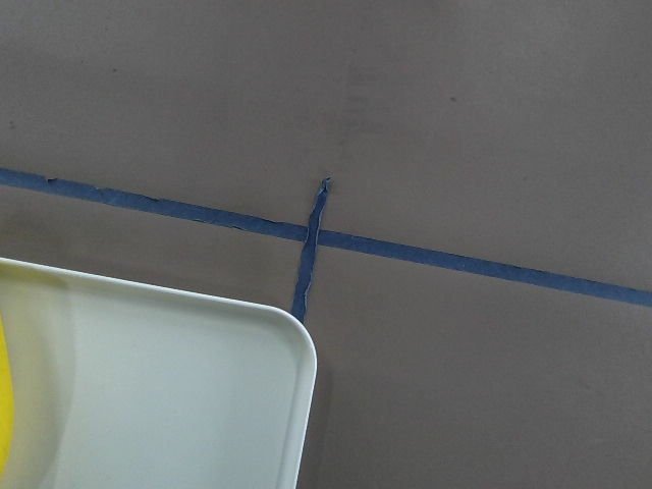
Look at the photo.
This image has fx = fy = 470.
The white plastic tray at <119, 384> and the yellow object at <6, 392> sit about 59 millimeters from each other.
